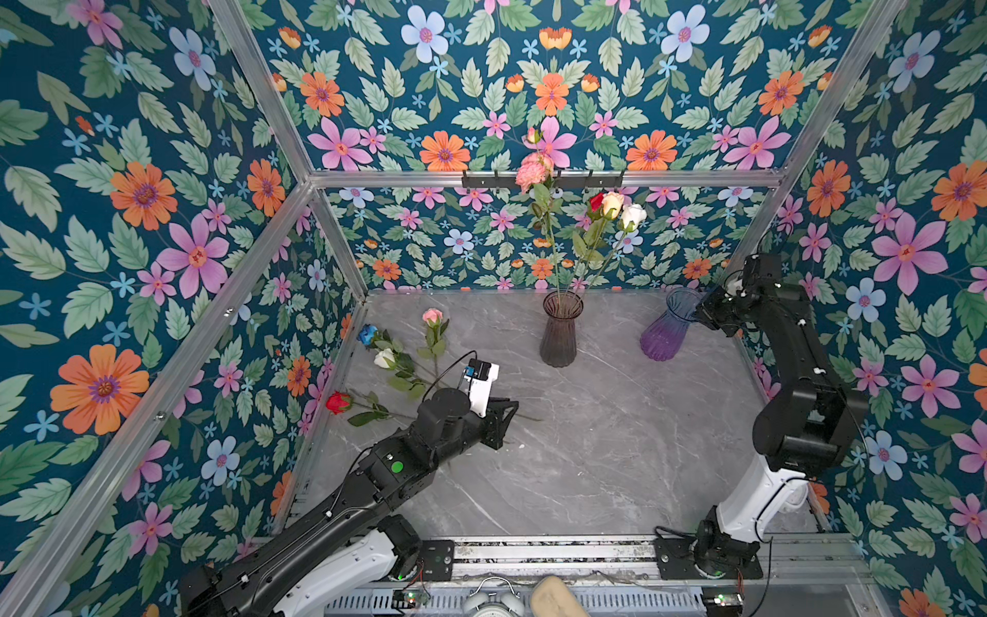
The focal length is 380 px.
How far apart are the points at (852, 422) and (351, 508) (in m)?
0.63
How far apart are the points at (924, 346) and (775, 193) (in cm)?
48.9
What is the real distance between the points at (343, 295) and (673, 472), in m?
1.05
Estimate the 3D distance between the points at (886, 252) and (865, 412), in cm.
43.5
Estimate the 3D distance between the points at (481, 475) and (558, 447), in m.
0.19
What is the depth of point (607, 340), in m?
1.10
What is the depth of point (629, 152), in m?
0.91
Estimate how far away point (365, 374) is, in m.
1.03
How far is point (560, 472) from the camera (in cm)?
86.7
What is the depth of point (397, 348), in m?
1.05
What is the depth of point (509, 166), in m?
0.94
